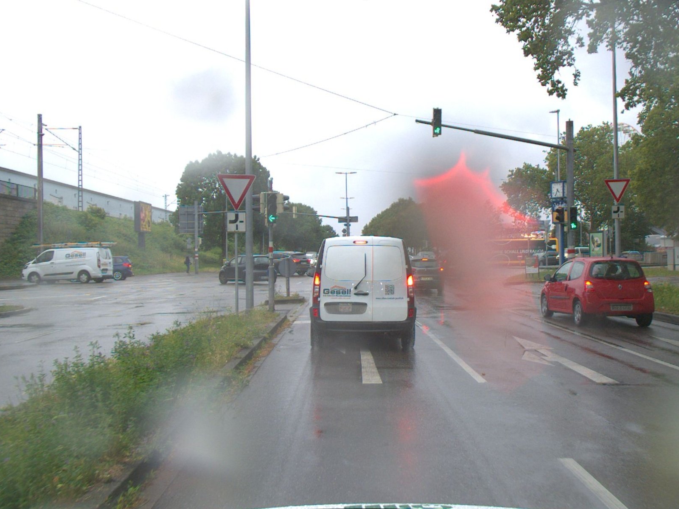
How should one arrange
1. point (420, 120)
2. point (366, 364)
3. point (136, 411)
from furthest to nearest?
point (420, 120) > point (366, 364) > point (136, 411)

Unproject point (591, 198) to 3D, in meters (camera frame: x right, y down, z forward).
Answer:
(8.12, -1.73, 21.82)

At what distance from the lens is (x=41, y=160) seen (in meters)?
51.7

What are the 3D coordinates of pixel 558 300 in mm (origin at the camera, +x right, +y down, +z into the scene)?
(5301, 1057, 16413)

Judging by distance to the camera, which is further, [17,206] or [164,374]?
[17,206]

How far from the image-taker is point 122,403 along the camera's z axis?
4.83 m

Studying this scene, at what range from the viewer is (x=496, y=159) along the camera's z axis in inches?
889

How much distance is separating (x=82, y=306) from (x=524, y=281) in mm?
20513

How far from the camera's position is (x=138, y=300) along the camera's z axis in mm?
24942

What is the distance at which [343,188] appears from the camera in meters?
10.6

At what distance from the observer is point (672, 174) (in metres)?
44.0

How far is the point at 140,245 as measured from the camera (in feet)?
218

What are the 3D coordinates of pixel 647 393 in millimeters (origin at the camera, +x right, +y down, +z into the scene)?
(3393, 1465, 7450)

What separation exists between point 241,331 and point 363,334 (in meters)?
2.58

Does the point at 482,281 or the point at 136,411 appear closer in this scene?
the point at 136,411

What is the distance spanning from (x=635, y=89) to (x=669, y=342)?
31.4ft

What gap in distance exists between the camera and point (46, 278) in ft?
130

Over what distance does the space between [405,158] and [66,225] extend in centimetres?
5338

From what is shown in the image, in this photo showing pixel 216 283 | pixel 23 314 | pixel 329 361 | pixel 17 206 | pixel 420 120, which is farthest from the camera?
pixel 17 206

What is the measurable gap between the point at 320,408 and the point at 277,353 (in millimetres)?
1059

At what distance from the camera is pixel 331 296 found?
10.6 meters

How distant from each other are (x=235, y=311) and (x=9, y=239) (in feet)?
158

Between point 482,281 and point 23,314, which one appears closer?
point 23,314
